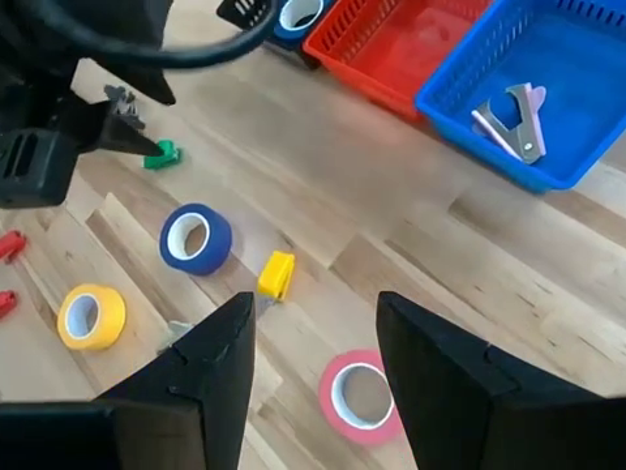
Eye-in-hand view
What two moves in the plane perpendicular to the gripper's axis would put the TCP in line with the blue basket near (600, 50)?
You'd move 221 millimeters right and 75 millimeters up.
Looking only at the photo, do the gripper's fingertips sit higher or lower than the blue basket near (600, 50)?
In the photo, the gripper's fingertips appear lower than the blue basket near (600, 50).
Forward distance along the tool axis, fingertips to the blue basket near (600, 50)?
The blue basket near (600, 50): 238 millimeters.
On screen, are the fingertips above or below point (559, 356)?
In the camera image, the fingertips are above point (559, 356).
